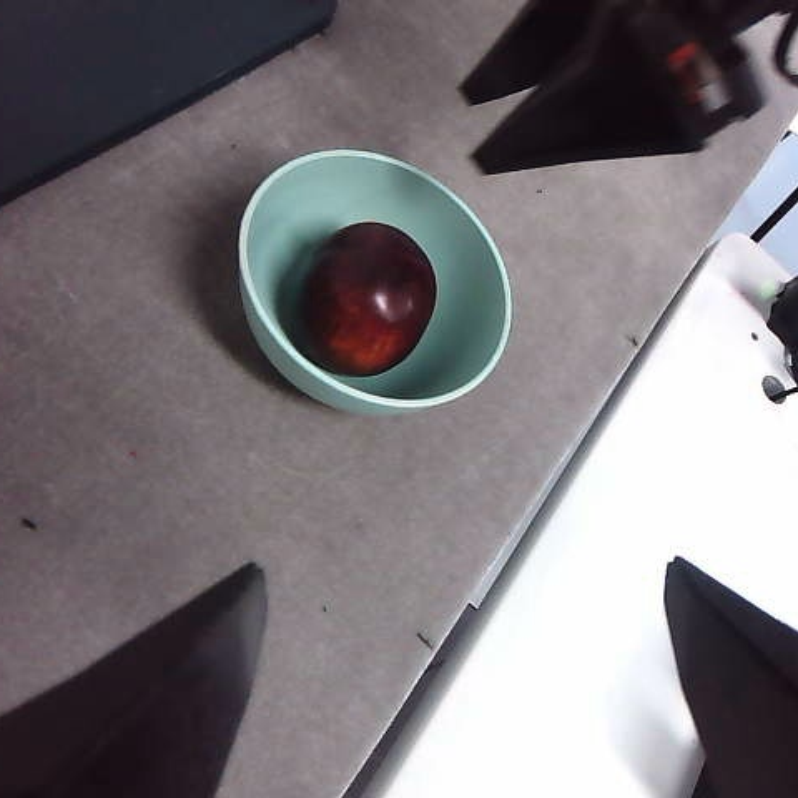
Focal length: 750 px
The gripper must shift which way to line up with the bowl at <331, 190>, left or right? I'd say left.
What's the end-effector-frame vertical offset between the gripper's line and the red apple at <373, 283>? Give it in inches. About 0.3 inches up.
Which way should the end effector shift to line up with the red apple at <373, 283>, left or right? Going by the photo, left.
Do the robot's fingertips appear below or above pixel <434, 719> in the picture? In the picture, the robot's fingertips are above pixel <434, 719>.
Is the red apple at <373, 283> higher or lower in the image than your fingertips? The red apple at <373, 283> is higher in the image.
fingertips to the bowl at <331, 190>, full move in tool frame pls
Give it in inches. It's 2.5 inches left, 1.6 inches up and 9.7 inches forward in the gripper's frame.
